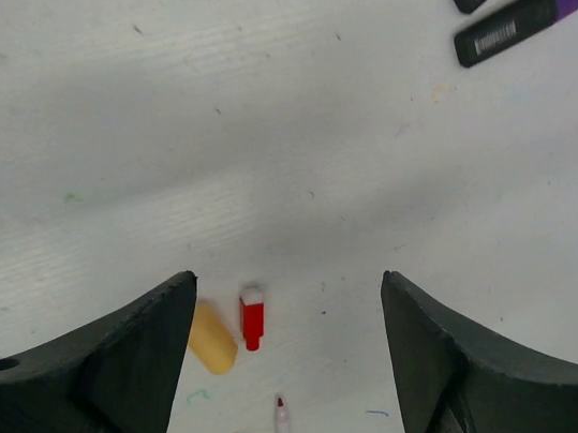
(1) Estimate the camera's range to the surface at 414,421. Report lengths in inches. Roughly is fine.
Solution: 4 in.
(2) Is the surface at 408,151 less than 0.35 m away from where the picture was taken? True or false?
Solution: True.
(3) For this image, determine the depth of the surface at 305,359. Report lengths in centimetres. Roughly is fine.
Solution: 29 cm.
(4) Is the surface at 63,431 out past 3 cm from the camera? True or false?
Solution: True.
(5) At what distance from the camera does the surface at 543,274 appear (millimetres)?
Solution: 359 mm.
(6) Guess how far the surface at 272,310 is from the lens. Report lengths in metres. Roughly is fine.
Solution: 0.27 m.
